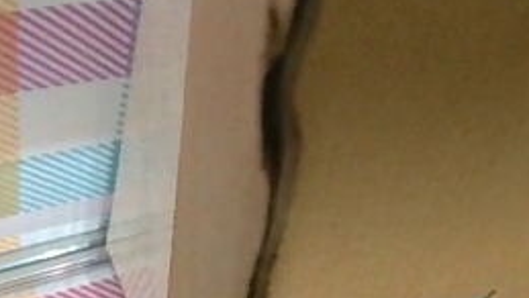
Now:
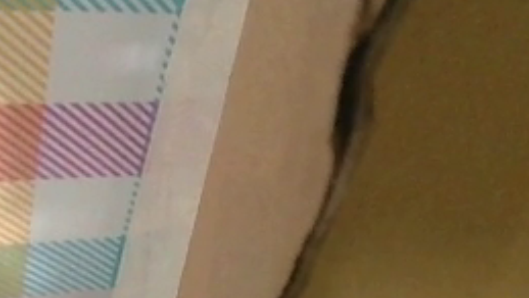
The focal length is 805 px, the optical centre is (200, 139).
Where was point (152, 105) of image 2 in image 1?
[134, 0]
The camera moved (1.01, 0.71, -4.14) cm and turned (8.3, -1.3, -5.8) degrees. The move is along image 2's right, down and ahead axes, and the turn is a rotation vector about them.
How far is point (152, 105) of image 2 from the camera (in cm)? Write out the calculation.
Same point in image 1: (134, 0)
Lens distortion: small
Without the rotation = (134, 0) rotated by (-8.3, 1.3, 5.8) degrees = (161, 113)
Disparity in x = 161 - 152 = 9 px, too small to triangulate
Depth ≈ 65.0 cm
